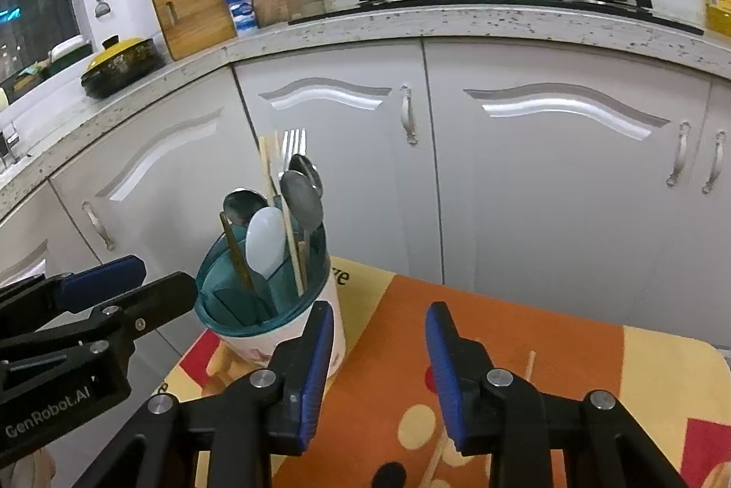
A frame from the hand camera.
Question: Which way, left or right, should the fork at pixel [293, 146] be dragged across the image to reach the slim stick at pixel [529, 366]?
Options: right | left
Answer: right

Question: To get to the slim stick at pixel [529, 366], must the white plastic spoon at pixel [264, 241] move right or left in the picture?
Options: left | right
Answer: right

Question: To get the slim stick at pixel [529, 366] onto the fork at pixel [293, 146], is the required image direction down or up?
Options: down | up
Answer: up

